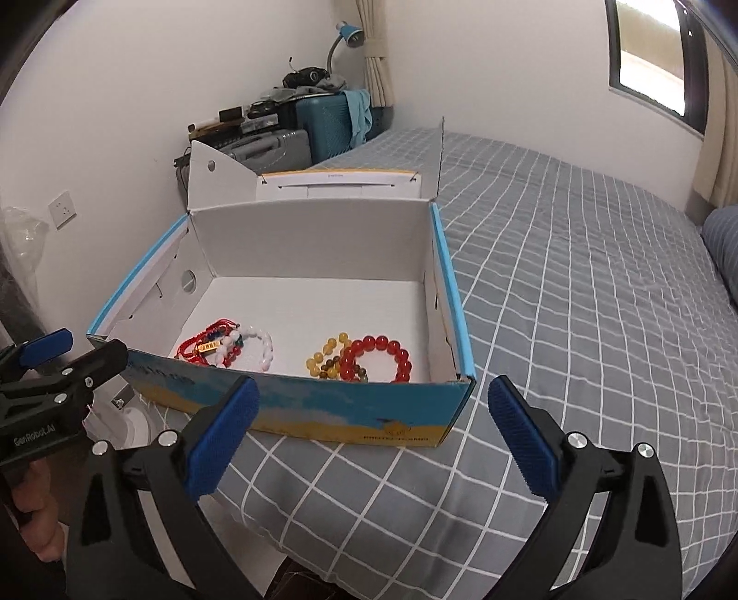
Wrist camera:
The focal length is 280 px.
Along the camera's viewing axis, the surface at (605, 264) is 45.1 cm out.
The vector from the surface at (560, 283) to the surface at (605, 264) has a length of 19.6 cm.
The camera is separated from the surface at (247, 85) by 79.7 cm.
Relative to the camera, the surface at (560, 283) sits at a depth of 39.4 cm.
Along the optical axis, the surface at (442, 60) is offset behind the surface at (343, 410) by 71.0 cm.
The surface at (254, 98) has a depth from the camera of 85.7 cm.
